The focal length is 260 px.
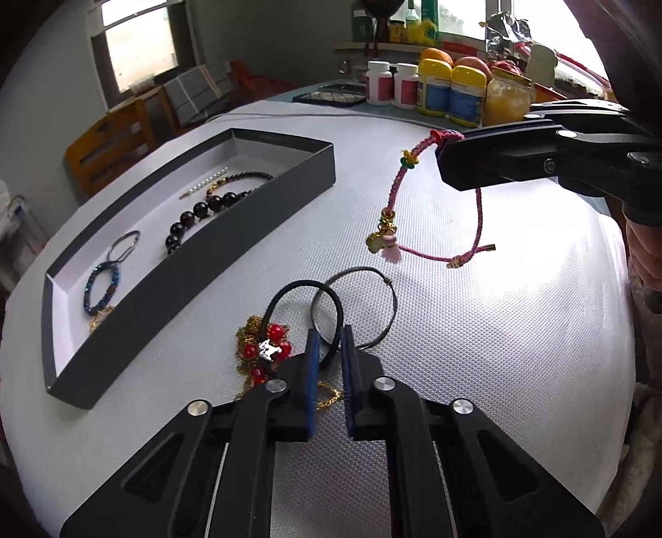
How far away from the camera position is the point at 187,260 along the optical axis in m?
0.139

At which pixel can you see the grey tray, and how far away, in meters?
[231,247], 0.166 meters

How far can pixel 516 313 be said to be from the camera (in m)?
0.131

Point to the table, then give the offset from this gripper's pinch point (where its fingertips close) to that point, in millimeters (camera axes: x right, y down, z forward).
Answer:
(475, 351), offset (80, 8, -10)

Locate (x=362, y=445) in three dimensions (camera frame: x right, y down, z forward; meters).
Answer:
(0.014, 0.079, 0.098)

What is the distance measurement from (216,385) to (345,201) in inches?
6.68

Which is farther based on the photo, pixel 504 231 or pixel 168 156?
pixel 168 156

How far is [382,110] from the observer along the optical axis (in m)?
0.387

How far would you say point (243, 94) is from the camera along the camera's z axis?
90.4 centimetres

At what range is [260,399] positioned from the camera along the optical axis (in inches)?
2.74

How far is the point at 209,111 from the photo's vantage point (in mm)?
859

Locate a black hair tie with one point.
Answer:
(289, 288)

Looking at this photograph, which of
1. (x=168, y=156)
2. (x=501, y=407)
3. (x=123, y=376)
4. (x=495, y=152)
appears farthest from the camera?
(x=168, y=156)

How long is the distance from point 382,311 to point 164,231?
0.692 feet

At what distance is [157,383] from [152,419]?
0.079 ft

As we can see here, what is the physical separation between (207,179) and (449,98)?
403mm

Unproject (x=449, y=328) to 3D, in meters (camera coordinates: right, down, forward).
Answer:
(0.067, 0.031, 0.131)

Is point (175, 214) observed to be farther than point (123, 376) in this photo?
Yes

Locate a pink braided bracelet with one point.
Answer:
[395,195]

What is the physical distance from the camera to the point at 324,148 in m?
0.192

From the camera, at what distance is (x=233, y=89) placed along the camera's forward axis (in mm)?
860
